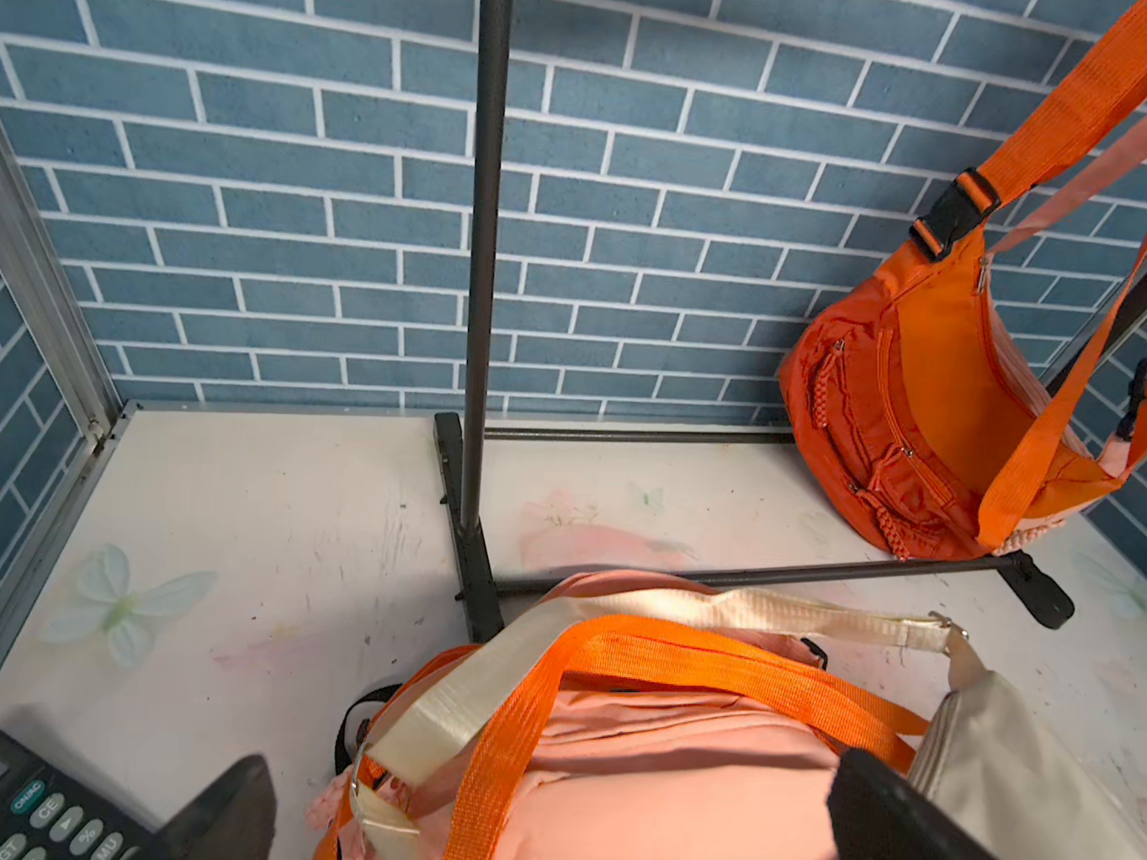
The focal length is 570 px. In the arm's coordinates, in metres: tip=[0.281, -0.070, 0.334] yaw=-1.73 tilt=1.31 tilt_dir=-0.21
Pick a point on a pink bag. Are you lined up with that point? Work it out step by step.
Pink bag: at (638, 814)
Spot straight below the gripper: below the image
Gap right in the image ≈ 0.076 m
Gap up in the image ≈ 0.049 m
Image right, in the arm's axes = (cos(yaw), sin(yaw)) = (cos(-1.73), sin(-1.73)) = (-0.159, -0.987)
Image up, in the arm's axes = (-sin(yaw), cos(yaw)) = (0.987, -0.159)
Move = gap right × image right + gap up × image up = 0.076 × (-0.159, -0.987) + 0.049 × (0.987, -0.159) = (0.036, -0.083) m
New position = tip + move = (0.281, -0.070) + (0.036, -0.083) = (0.317, -0.153) m
Length of the move = √(0.036² + (-0.083)²) = 0.090 m
Lined up (within 0.02 m)? 0.090 ≥ 0.02, so no
